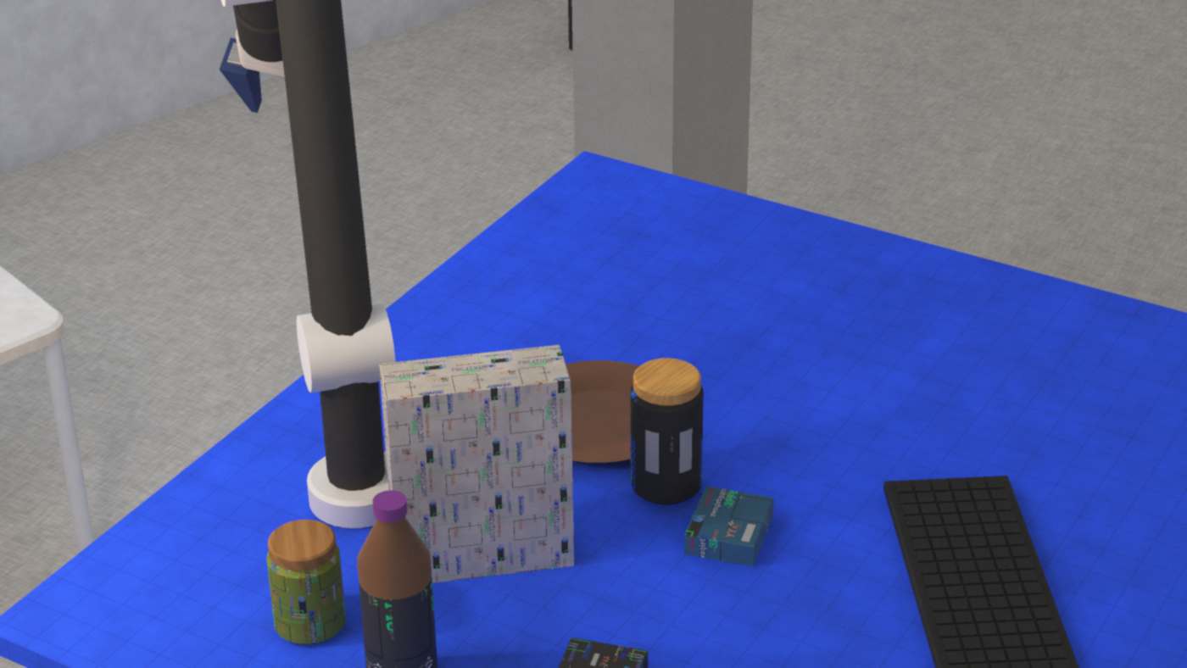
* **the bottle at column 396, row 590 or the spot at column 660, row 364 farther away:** The spot at column 660, row 364
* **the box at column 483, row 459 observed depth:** 7.0 feet
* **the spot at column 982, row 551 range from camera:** 7.2 feet
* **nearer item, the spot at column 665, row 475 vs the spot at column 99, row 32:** The spot at column 665, row 475
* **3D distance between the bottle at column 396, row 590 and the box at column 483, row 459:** 0.7 feet
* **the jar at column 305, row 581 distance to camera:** 6.8 feet
